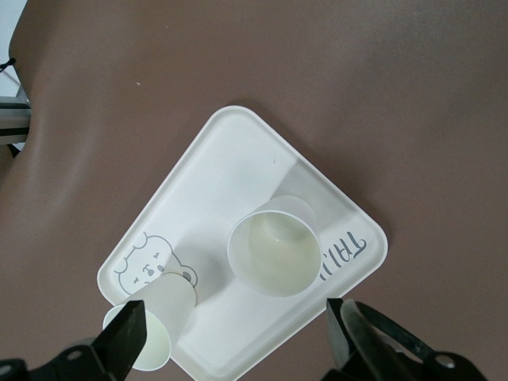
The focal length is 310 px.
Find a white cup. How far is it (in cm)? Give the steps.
Pixel: (168, 297)
Opposite edges: (137, 292), (175, 344)
Span in the image = √((175 − 137)² + (344 − 292)²) = 64 px
True span ≈ 6.5 cm
Distance = focal length × true span ÷ span in the image = 310 × 6.5 ÷ 64 = 31.5 cm
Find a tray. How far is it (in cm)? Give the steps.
Pixel: (236, 164)
Opposite edges: (159, 186), (308, 322)
Span in the image = √((308 − 159)² + (322 − 186)²) = 202 px
True span ≈ 22.0 cm
Distance = focal length × true span ÷ span in the image = 310 × 22.0 ÷ 202 = 33.8 cm
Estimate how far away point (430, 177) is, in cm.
27.8
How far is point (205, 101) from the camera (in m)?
0.31
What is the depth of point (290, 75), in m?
0.29
